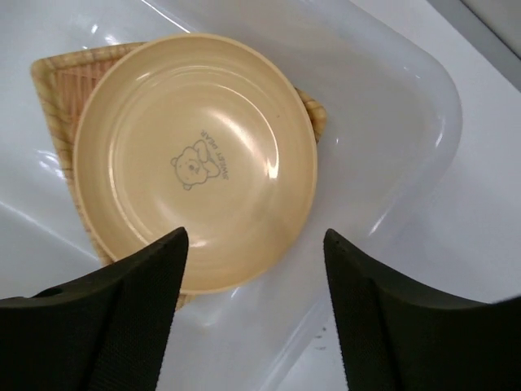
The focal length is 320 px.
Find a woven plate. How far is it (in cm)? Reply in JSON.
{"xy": [66, 79], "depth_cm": 24.8}
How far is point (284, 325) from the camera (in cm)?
19.9
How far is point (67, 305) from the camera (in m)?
0.061
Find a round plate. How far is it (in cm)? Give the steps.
Pixel: (196, 140)
Edge pixels: (85, 107), (307, 214)
Apparent size = √((307 − 85)² + (214 − 107)²) = 246 px
True size ≈ 19.1 cm
Depth = focal length × true size / apparent size = 320 × 19.1 / 246 = 24.8 cm
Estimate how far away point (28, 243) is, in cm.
31.5
